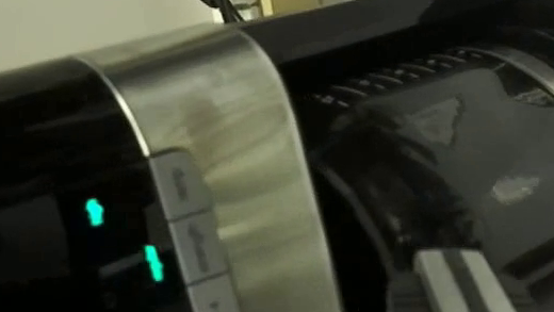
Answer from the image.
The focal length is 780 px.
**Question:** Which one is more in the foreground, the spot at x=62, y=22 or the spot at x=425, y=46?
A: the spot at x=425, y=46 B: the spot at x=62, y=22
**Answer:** A: the spot at x=425, y=46

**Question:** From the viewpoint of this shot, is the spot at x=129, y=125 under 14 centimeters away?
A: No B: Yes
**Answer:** A: No

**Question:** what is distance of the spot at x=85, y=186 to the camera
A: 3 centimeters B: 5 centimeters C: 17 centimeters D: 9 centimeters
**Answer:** C: 17 centimeters

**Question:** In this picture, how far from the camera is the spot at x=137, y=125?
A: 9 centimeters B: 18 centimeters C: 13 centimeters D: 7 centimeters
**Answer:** B: 18 centimeters

